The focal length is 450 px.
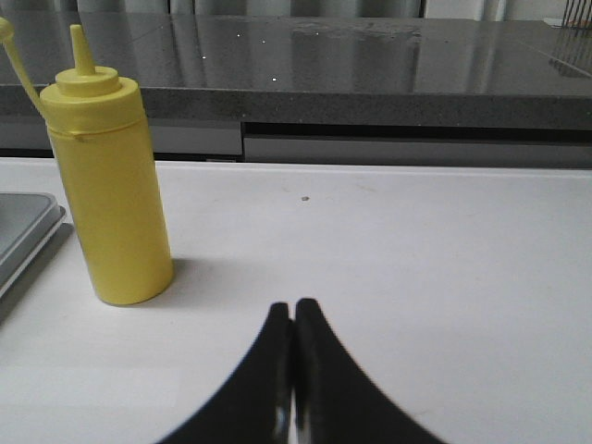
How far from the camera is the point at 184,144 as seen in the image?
0.595m

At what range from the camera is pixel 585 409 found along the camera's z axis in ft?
0.911

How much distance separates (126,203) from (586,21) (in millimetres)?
1038

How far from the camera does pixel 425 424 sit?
269mm

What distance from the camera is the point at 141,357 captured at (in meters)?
0.310

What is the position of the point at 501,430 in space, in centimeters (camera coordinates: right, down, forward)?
(12.1, 12.7, 26.6)

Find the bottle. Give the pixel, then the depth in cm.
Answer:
(111, 203), 30.6 cm

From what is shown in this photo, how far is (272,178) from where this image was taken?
1.809ft

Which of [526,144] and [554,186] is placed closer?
[554,186]

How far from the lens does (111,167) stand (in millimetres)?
295

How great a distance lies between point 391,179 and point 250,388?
1.615 ft

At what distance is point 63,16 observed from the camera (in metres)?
1.009

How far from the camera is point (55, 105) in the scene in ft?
0.899

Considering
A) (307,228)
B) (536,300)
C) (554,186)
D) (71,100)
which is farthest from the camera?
(554,186)

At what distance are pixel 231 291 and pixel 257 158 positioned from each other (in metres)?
0.263

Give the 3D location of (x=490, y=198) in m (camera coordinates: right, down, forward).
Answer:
(0.219, -0.014, 0.509)

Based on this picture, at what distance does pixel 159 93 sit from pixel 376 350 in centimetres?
39.1

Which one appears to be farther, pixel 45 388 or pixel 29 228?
pixel 29 228
